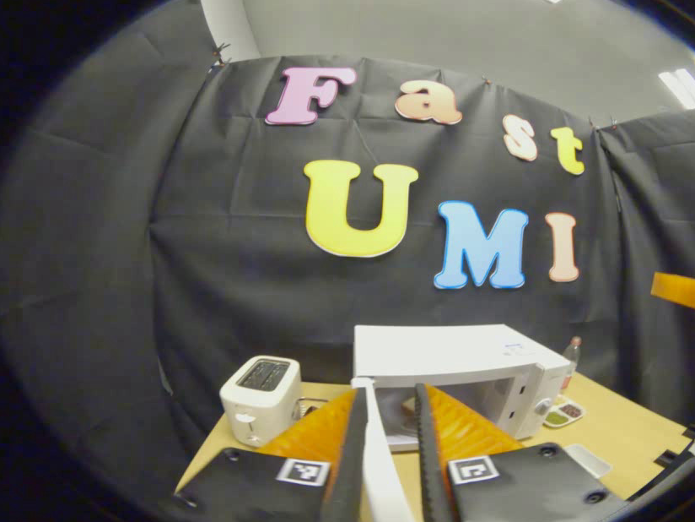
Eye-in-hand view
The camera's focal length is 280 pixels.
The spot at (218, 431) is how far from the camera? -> 470 millimeters
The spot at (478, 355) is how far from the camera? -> 462 millimeters
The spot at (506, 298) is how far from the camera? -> 842 millimeters
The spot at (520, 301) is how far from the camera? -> 838 millimeters
